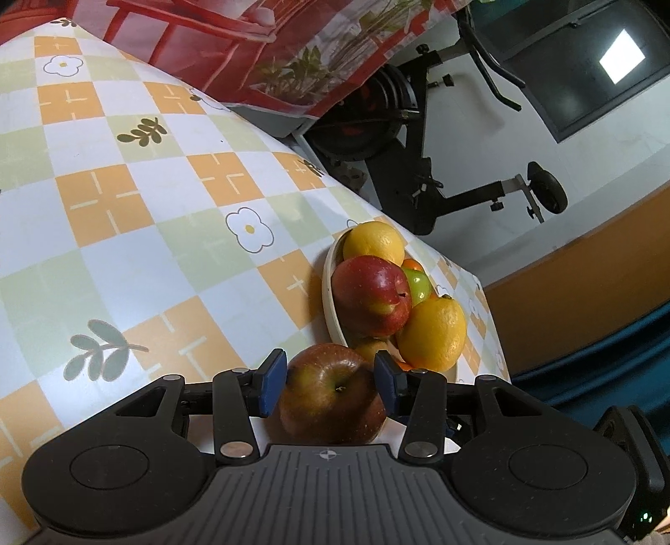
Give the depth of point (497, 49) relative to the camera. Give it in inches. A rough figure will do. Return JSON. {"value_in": 41}
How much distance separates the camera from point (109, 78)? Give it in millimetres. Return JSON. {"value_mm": 176}
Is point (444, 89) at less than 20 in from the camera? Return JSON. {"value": false}
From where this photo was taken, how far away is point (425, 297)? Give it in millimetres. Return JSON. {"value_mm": 279}
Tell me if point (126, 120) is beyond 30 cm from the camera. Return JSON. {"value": false}
